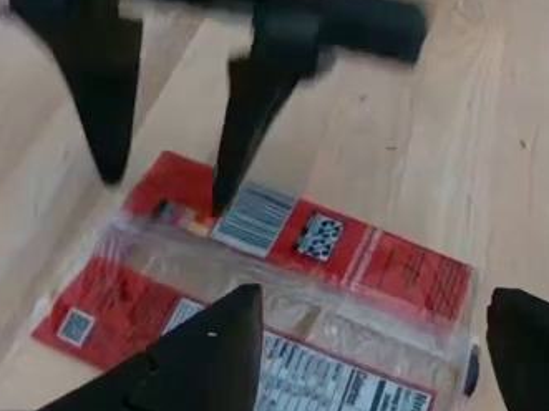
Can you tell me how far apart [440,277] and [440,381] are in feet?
0.159

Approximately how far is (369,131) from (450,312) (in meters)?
0.109

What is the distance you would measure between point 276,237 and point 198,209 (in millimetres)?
40

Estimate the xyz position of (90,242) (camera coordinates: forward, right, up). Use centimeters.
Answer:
(25.2, -8.3, -1.7)

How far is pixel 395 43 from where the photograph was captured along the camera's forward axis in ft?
0.525

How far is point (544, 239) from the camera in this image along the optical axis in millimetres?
252

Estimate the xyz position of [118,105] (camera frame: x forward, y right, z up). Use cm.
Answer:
(22.8, -6.4, 4.1)

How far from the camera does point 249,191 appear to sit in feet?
0.880

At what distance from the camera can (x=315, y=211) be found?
261 mm

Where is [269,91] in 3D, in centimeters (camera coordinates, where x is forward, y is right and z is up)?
(19.2, -0.1, 4.0)

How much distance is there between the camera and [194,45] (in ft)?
1.077

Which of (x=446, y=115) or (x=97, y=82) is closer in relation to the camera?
(x=97, y=82)

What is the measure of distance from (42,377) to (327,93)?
0.200 m

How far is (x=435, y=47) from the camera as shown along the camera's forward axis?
33.2 cm

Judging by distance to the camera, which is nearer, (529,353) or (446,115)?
(529,353)

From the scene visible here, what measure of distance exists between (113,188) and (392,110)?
154mm

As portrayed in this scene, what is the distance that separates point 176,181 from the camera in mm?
271

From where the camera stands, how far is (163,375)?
0.225 ft

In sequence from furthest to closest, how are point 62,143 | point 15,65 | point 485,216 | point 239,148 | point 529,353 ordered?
point 15,65 > point 62,143 > point 485,216 > point 239,148 > point 529,353

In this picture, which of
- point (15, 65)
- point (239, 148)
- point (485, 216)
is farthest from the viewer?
point (15, 65)

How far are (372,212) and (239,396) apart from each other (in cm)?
18.3

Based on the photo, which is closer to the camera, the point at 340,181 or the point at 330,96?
the point at 340,181

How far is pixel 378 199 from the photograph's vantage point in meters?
0.265
